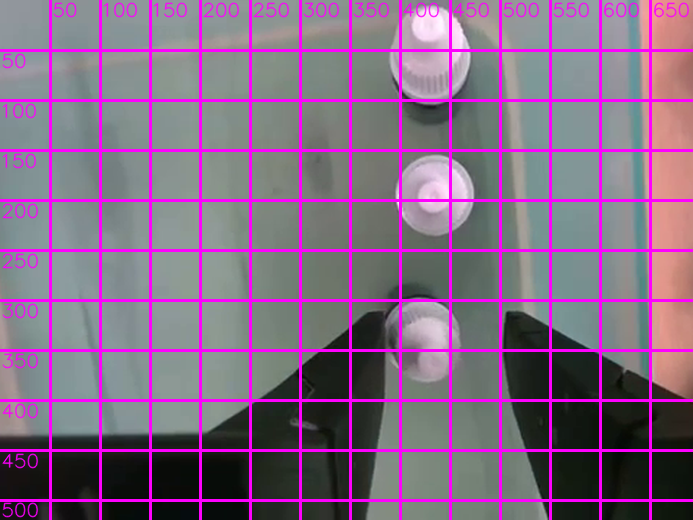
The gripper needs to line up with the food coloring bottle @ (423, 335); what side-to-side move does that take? left by 0.3in
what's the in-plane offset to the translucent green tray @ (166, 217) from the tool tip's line left by 3.4in; up by 0.6in
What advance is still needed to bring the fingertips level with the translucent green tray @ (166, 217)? 1.7in
